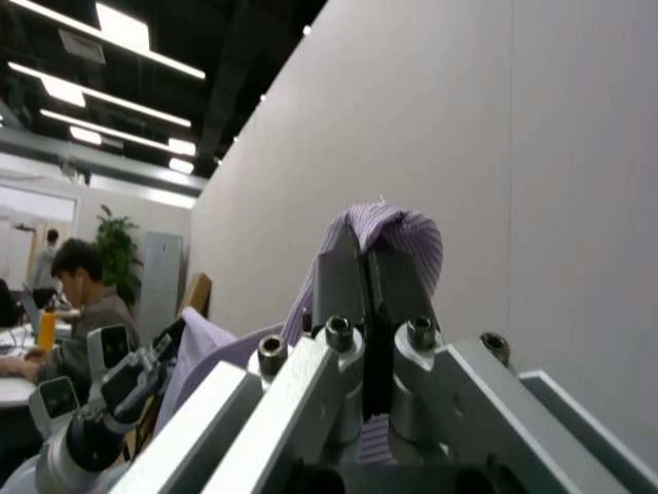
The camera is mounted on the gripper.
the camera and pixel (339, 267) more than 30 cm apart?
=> No
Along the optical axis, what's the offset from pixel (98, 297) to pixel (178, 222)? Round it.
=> ~400 cm
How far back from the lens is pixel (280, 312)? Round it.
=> ~163 cm
